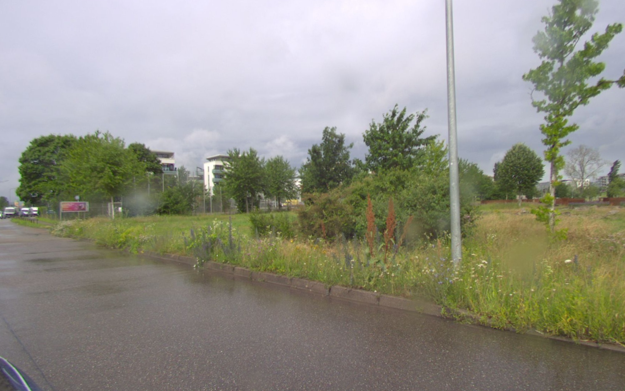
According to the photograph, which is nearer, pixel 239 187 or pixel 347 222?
pixel 347 222

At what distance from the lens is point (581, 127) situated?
22.8 ft

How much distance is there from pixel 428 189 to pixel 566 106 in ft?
10.9

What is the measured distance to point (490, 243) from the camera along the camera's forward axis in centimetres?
774

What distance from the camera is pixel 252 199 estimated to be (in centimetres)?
5769

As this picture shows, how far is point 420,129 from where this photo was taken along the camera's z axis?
15.3 metres

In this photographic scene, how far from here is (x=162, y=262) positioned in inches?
442

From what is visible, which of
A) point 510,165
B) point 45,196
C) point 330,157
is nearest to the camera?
point 330,157

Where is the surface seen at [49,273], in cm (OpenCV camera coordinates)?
(-620, 179, 879)

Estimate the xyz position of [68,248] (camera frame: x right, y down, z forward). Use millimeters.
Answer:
(-9961, 2103, 15242)

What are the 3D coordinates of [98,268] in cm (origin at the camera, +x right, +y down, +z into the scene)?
(-551, 184, 960)

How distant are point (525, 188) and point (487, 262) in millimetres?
43630

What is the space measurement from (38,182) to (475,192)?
235 feet

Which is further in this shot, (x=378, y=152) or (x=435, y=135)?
(x=378, y=152)

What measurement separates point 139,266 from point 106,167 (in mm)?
21858

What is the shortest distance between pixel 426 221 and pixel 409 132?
9240 millimetres

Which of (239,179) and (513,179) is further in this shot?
(239,179)

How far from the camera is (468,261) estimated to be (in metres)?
5.99

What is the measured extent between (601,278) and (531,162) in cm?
4329

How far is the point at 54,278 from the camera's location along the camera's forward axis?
26.7 feet

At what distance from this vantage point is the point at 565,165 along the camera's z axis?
7.46 m

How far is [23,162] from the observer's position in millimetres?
61437

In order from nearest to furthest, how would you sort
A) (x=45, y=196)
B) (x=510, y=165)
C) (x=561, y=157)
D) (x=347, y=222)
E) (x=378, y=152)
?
(x=561, y=157) < (x=347, y=222) < (x=378, y=152) < (x=510, y=165) < (x=45, y=196)
